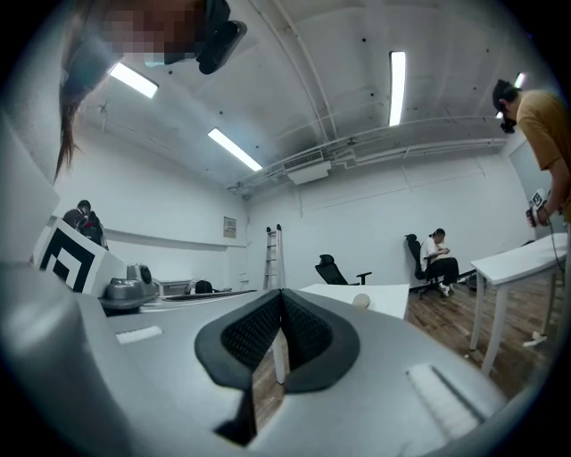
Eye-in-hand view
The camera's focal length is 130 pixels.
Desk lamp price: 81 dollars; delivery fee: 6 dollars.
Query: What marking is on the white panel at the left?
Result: A black and white square pattern
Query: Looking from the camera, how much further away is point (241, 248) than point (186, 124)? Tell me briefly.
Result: In this image, point (241, 248) is behind point (186, 124) by roughly 187 cm.
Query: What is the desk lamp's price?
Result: The desk lamp's price is 81 dollars.
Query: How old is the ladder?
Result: I can't tell the ladder's age from the photo.
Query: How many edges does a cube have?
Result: A cube has 12 edges.
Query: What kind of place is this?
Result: It's an indoor room with white walls, a wood-look floor, tables and office chairs.
